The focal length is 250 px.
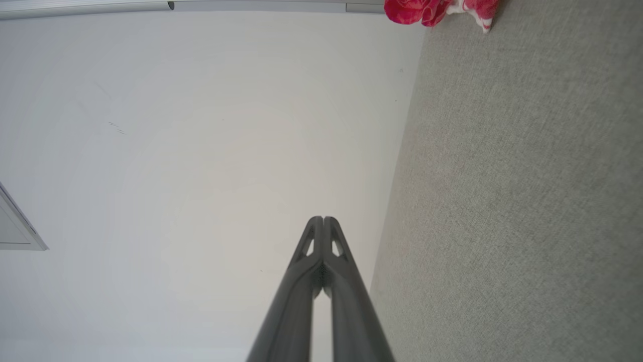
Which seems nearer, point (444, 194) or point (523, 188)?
point (523, 188)

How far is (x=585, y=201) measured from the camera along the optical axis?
0.360 feet

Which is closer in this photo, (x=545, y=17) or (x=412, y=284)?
(x=545, y=17)

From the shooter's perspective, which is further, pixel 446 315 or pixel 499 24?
pixel 446 315

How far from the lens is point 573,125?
0.115 metres

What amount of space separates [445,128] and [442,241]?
107 millimetres

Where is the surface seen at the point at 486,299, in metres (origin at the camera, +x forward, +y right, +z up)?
(0.175, 0.120, -0.085)

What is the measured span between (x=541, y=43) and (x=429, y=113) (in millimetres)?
136

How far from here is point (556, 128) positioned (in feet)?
0.407

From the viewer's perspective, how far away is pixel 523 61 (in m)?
0.144

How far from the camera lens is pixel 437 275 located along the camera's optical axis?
24.4cm

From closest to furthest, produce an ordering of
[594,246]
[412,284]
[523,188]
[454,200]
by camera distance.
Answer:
[594,246], [523,188], [454,200], [412,284]

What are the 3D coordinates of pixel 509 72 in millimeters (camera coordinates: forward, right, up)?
(155, 123, 72)

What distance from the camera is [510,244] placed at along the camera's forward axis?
0.509 ft

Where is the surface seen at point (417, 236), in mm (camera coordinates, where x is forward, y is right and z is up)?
(292, 114, -65)

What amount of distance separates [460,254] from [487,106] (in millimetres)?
120

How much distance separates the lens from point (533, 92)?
13.7 centimetres

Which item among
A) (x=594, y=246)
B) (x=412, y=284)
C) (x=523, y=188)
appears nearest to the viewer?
(x=594, y=246)

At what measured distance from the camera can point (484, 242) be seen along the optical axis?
0.587 ft

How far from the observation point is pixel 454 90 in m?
0.218

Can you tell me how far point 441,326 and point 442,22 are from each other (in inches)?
11.75

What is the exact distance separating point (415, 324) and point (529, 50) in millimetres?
295
